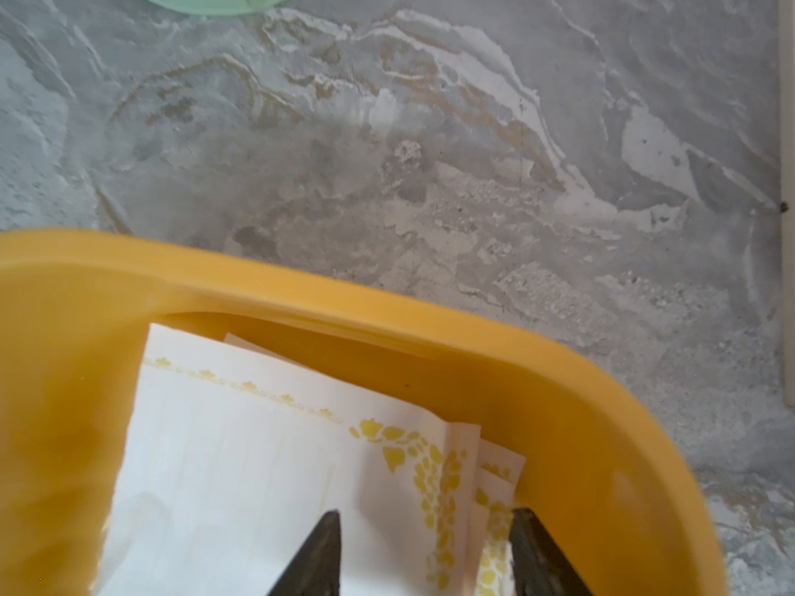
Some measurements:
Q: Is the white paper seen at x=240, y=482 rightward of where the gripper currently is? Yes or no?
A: no
